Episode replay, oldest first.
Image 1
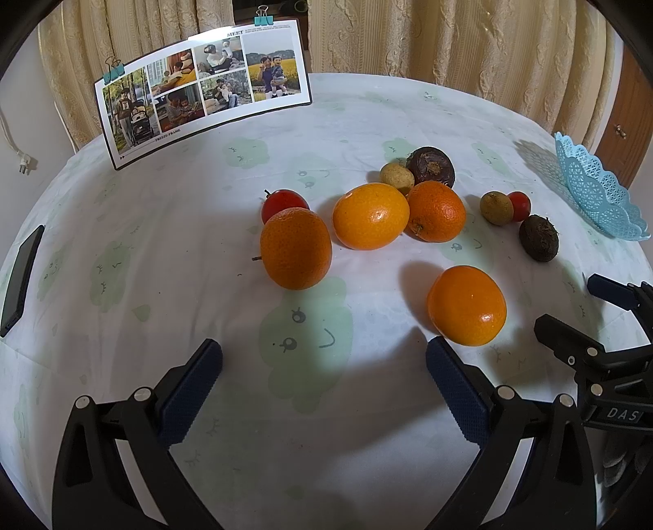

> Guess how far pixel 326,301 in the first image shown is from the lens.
I'd say 129 mm.
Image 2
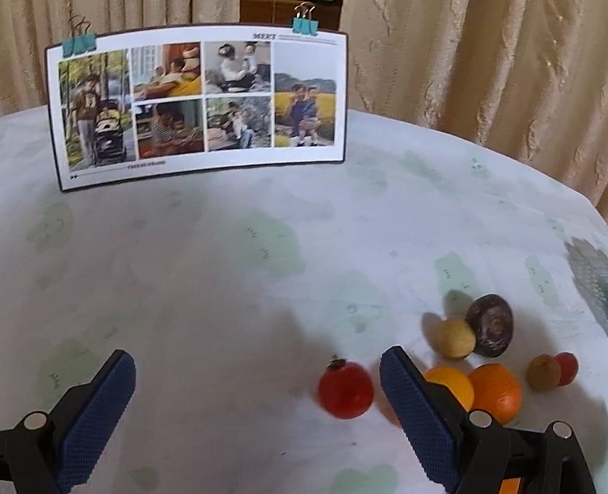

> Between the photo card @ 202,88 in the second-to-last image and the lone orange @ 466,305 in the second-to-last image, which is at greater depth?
The photo card is more distant.
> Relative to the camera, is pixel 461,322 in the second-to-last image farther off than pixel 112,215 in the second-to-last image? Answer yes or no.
No.
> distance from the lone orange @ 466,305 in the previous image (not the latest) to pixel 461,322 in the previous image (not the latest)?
Close to 8 mm.
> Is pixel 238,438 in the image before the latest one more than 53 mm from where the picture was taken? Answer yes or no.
Yes.
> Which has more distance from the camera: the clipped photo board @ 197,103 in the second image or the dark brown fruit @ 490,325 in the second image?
Farther: the clipped photo board
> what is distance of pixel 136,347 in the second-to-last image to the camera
110 mm.
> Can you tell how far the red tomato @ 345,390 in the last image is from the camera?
147 mm from the camera.
